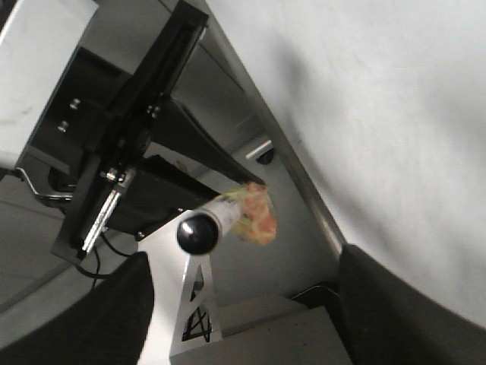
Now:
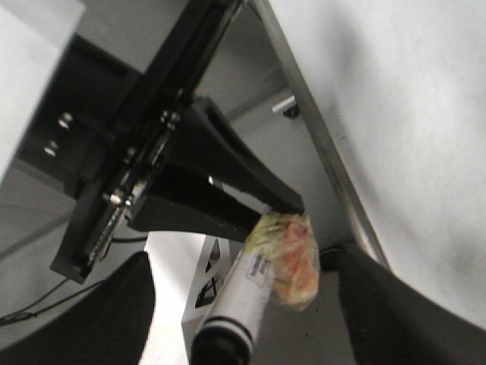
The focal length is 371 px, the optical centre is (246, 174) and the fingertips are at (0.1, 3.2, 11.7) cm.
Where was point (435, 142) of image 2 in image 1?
[362, 123]
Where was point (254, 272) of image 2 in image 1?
[222, 201]
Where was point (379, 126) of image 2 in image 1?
[323, 123]
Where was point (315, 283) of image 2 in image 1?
[273, 226]
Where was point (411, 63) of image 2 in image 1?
[338, 67]
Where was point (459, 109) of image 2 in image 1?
[373, 93]
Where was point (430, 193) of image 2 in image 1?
[365, 165]
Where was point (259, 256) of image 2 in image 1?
[226, 196]
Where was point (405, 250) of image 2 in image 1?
[354, 222]
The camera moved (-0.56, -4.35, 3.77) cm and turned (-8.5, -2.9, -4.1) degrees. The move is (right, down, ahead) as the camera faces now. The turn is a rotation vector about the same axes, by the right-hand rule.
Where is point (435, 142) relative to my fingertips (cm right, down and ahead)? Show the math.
In image 1: (362, 123)
Lens distortion: small
Without the rotation = (362, 123) rotated by (8.5, 2.9, 4.1) degrees = (393, 74)
Shift in y = 74 − 142 = -68 px
Pixels from centre = 74 − 174 = -100 px
Depth = (focal length × move down − pixels from centre × move ahead) / shift = (371 × (-4.35) − (-100) × 3.77) / (-68) = (-1613.85 − (-377)) / (-68) = -1236.85 / (-68) = 18.2 cm
Right of the camera = (x − centre x) × depth / focal length = (435 − 246) × 18.2 / 371 = 9.3 cm
Down from the camera = (y − centre y) × depth / focal length = (142 − 174) × 18.2 / 371 = -1.6 cm
Offset = (right, down, depth) − fingertips = (9.3, -1.6, 18.2) − (0.1, 3.2, 11.7) = (9.2, -4.8, 6.5) cm
Between the fingers? no
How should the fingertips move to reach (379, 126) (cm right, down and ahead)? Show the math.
In image 1: (323, 123)
Lens distortion: small
Without the rotation = (323, 123) rotated by (8.5, 2.9, 4.1) degrees = (351, 71)
Shift in y = 71 − 126 = -55 px
Pixels from centre = 71 − 174 = -103 px
Depth = (focal length × move down − pixels from centre × move ahead) / shift = (371 × (-4.35) − (-103) × 3.77) / (-55) = (-1613.85 − (-388.31)) / (-55) = -1225.54 / (-55) = 22.3 cm
Right of the camera = (x − centre x) × depth / focal length = (379 − 246) × 22.3 / 371 = 8.0 cm
Down from the camera = (y − centre y) × depth / focal length = (126 − 174) × 22.3 / 371 = -2.9 cm
Offset = (right, down, depth) − fingertips = (8.0, -2.9, 22.3) − (0.1, 3.2, 11.7) = (7.9, -6.1, 10.6) cm
Between the fingers? no
